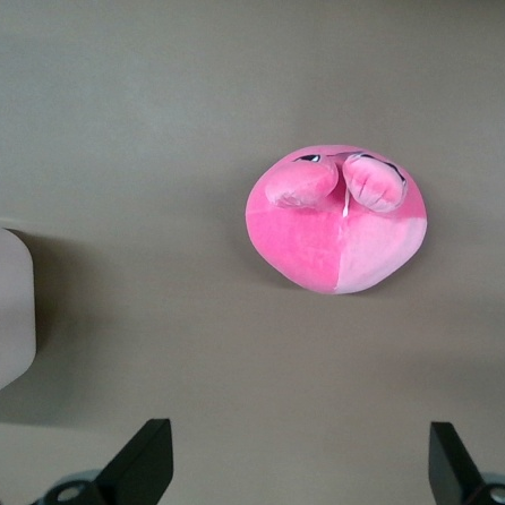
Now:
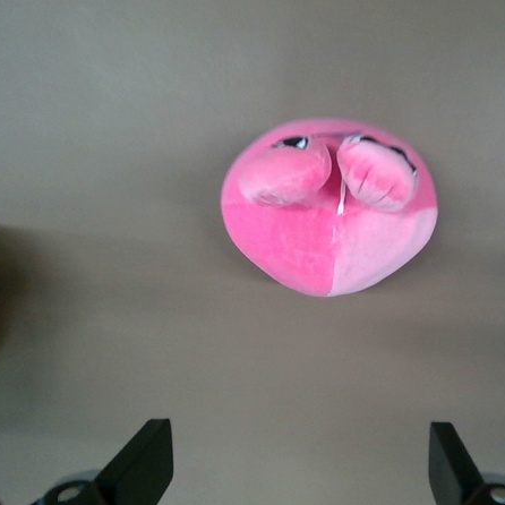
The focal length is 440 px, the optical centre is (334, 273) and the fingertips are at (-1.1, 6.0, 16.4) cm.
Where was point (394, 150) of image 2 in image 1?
[388, 164]
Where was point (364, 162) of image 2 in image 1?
[363, 172]
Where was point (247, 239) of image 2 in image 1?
[267, 242]
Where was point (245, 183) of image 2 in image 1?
[270, 188]
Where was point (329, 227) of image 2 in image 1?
[336, 227]
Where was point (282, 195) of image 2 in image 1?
[300, 197]
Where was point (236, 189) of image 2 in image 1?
[261, 198]
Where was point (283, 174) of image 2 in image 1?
[301, 180]
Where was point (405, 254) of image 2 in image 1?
[400, 255]
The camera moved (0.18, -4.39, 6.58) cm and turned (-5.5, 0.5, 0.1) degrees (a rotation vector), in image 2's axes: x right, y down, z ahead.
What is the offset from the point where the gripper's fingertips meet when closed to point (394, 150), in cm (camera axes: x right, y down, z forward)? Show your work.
In image 1: (388, 164)
Lens distortion: small
With the camera's turn undone = (388, 164) rotated by (5.5, -0.5, -0.1) degrees = (385, 118)
Parallax in y = 118 - 150 = -32 px
Pixels from centre = 118 - 273 = -155 px
Depth = (focal length * move down - pixels from centre * move ahead) / parallax = (440 * (-4.39) - (-155) * 6.58) / (-32) = (-1931.6 - (-1019.9)) / (-32) = -911.7 / (-32) = 28.5 cm
Right of the camera = (x - centre x) * depth / focal length = (394 - 334) * 28.5 / 440 = 3.9 cm
Down from the camera = (y - centre y) * depth / focal length = (150 - 273) * 28.5 / 440 = -8.0 cm
From the fingertips = (right, down, depth) - fingertips = (3.9, -8.0, 28.5) - (-1.1, 6.0, 16.4) = (5.0, -14.0, 12.1) cm
Would closing now pinch that exact spot? no
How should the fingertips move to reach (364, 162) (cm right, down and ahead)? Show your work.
In image 1: (363, 172)
Lens distortion: small
With the camera's turn undone = (363, 172) rotated by (5.5, -0.5, -0.1) degrees = (360, 126)
Parallax in y = 126 - 162 = -36 px
Pixels from centre = 126 - 273 = -147 px
Depth = (focal length * move down - pixels from centre * move ahead) / parallax = (440 * (-4.39) - (-147) * 6.58) / (-36) = (-1931.6 - (-967.26)) / (-36) = -964.34 / (-36) = 26.8 cm
Right of the camera = (x - centre x) * depth / focal length = (364 - 334) * 26.8 / 440 = 1.8 cm
Down from the camera = (y - centre y) * depth / focal length = (162 - 273) * 26.8 / 440 = -6.8 cm
From the fingertips = (right, down, depth) - fingertips = (1.8, -6.8, 26.8) - (-1.1, 6.0, 16.4) = (2.9, -12.8, 10.4) cm
Would closing now pinch that exact spot? no
